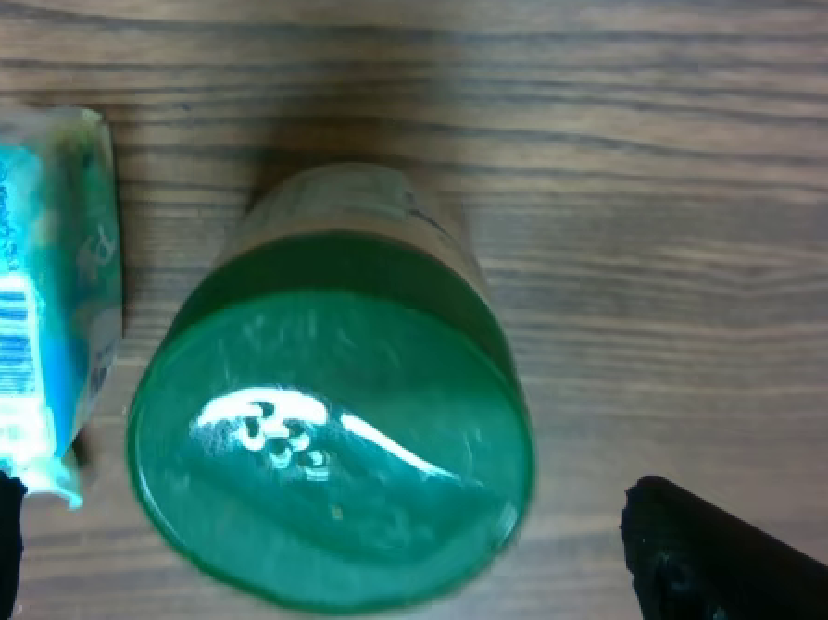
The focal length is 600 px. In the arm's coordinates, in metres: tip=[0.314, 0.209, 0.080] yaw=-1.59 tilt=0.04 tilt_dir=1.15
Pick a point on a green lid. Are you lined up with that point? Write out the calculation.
Green lid: at (332, 443)
Going straight down, the gripper lands at: (336, 495)
Error right in the image ≈ 0.000 m
Error up in the image ≈ 0.010 m
Image right, in the arm's axes = (cos(yaw), sin(yaw)) = (cos(-1.59), sin(-1.59)) = (-0.019, -1.000)
Image up, in the arm's axes = (-sin(yaw), cos(yaw)) = (1.000, -0.019)
Move = error right × image right + error up × image up = 0.000 × (-0.019, -1.000) + 0.010 × (1.000, -0.019) = (0.010, 0.000) m
New position = tip + move = (0.314, 0.209) + (0.010, 0.000) = (0.324, 0.209) m
Length of the move = √(0.010² + 0.000²) = 0.010 m
Lined up (within 0.02 m)? 0.010 < 0.02, so yes
